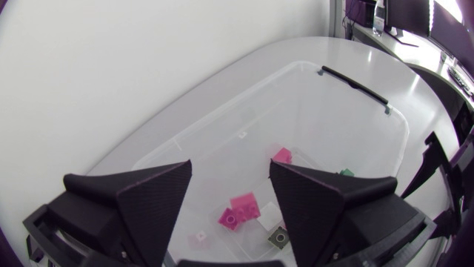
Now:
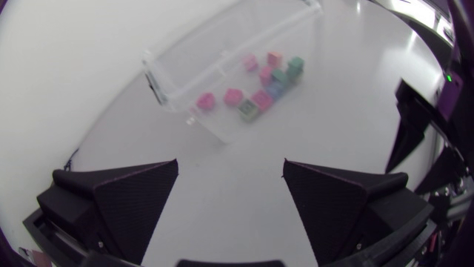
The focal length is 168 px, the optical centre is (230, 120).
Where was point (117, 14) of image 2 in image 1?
[100, 54]
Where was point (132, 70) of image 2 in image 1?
[118, 129]
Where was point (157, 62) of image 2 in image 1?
hidden
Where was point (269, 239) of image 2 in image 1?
out of view
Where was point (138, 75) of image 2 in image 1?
[125, 135]
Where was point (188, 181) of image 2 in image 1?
out of view
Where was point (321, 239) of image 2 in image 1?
on the gripper
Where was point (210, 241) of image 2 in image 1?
out of view
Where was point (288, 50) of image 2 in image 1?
hidden
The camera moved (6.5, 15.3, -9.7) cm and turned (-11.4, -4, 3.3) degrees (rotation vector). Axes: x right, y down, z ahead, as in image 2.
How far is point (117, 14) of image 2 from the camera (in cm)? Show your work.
Same point in image 1: (100, 54)
Lens distortion: too large to triangulate
Depth by eye ≈ 39.1 cm
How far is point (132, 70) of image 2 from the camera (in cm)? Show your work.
Same point in image 1: (118, 129)
Lens distortion: too large to triangulate
Depth by eye ≈ 55.4 cm
